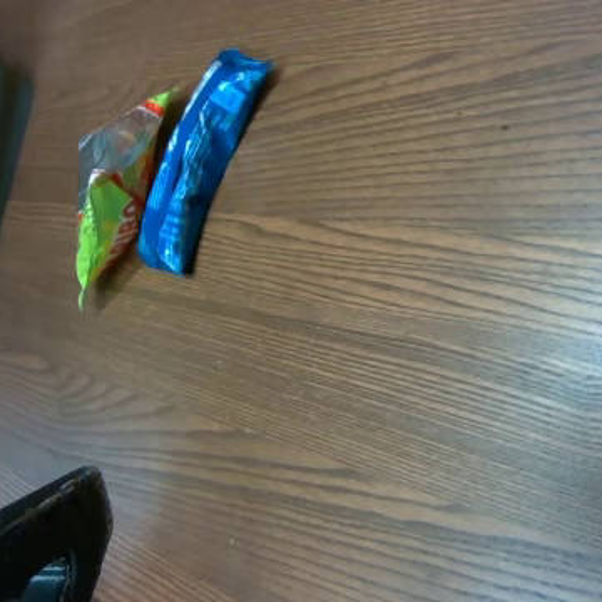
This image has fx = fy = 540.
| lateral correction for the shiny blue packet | left |
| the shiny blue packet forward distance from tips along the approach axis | 36.9 centimetres |
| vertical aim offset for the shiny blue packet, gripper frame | up: 1.8 centimetres |
